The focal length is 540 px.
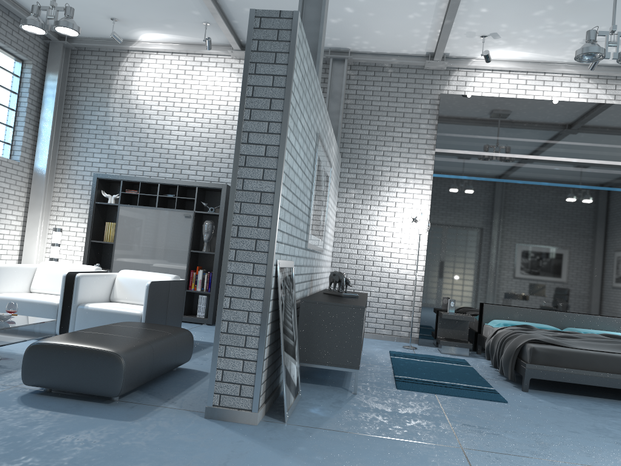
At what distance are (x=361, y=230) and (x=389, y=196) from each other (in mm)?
616

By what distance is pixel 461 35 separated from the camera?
6763 millimetres

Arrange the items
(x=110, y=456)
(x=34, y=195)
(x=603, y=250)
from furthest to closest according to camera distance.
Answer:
1. (x=34, y=195)
2. (x=603, y=250)
3. (x=110, y=456)

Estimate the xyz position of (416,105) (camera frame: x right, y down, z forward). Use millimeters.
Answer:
(1519, -1813, 7675)

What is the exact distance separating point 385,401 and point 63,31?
4957 millimetres

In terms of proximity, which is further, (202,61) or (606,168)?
(202,61)

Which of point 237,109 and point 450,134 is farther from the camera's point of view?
point 237,109

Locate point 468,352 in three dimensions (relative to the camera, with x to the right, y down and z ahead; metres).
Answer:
(1.99, 1.51, 6.78)

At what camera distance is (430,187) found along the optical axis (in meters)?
7.58

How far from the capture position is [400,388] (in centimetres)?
450

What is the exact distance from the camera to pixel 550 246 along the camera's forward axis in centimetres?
719

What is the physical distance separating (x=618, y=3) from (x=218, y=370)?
5.54 m

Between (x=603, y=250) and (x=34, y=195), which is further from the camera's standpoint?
(x=34, y=195)

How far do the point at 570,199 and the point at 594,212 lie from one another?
1.14 ft

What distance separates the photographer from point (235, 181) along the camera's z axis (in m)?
3.26

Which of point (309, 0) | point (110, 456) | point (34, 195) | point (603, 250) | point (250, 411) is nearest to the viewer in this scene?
point (110, 456)

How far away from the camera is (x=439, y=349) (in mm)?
7025

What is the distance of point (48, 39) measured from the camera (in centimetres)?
807

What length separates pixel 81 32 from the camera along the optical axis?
791 cm

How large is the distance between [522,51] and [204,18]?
13.7 ft

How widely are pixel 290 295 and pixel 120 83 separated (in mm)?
5897

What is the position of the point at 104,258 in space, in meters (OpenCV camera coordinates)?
(-3.00, 0.37, 7.84)

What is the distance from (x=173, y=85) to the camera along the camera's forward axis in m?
8.12
